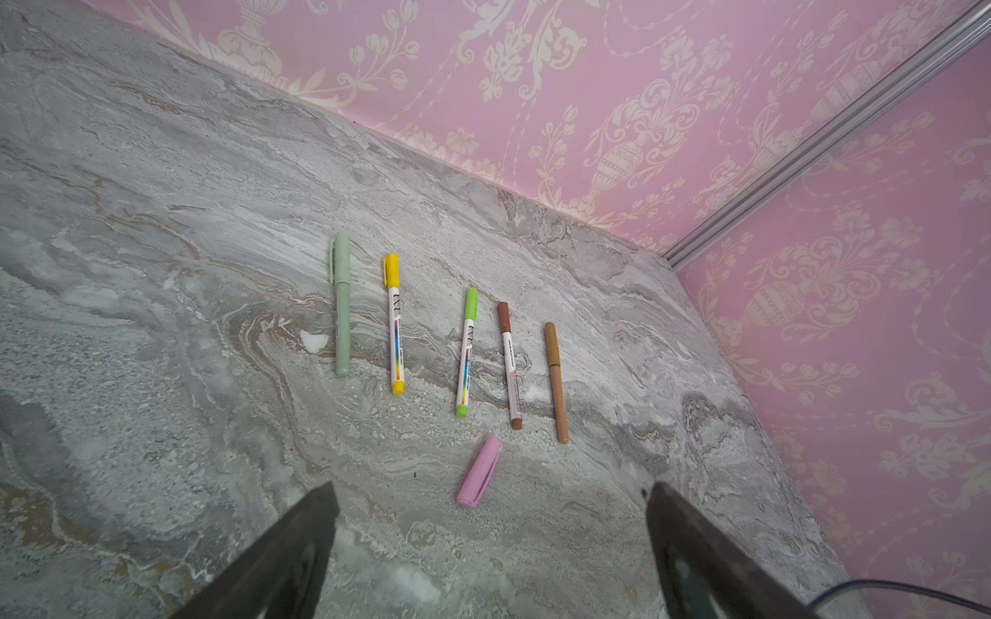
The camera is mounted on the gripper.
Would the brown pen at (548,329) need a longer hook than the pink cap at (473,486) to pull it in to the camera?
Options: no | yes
yes
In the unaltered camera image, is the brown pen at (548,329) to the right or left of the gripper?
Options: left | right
right
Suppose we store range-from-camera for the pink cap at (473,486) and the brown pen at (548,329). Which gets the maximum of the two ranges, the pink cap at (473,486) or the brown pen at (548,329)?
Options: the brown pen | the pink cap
the brown pen
